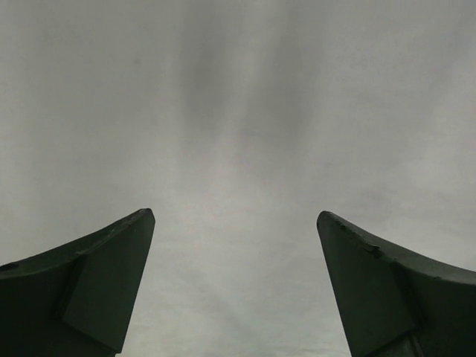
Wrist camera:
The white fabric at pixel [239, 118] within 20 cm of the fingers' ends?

yes

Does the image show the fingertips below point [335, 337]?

no

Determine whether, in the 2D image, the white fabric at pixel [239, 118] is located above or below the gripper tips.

above

